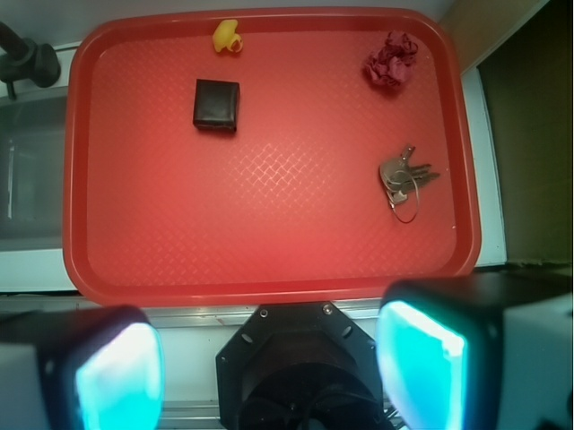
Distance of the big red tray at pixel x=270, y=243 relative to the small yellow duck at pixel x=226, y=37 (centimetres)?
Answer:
That's roughly 21.6cm.
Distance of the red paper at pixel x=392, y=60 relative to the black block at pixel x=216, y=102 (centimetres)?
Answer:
That's roughly 17.4cm.
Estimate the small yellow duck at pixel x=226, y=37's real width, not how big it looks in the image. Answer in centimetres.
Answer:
About 2.7cm.
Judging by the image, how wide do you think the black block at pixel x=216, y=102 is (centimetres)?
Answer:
It measures about 4.1cm.
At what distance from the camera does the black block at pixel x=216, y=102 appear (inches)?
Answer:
Roughly 11.2in.
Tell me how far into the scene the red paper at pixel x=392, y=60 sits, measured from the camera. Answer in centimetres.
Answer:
Depth: 27.5cm.
